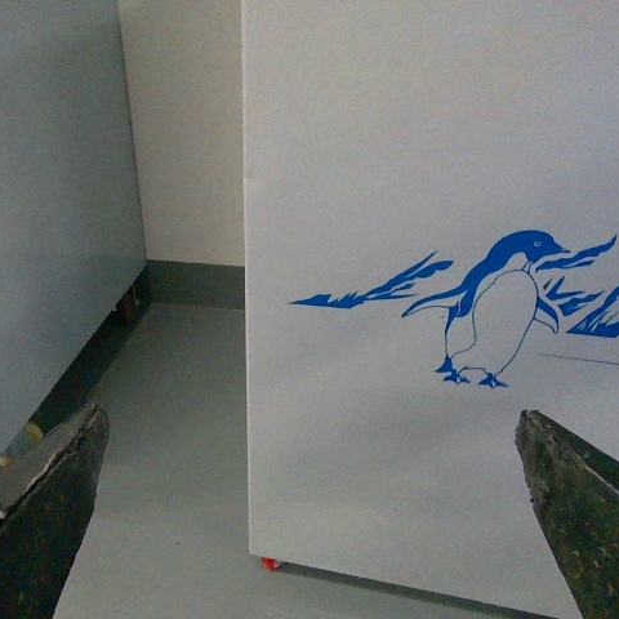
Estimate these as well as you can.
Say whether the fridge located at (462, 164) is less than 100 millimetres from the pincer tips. no
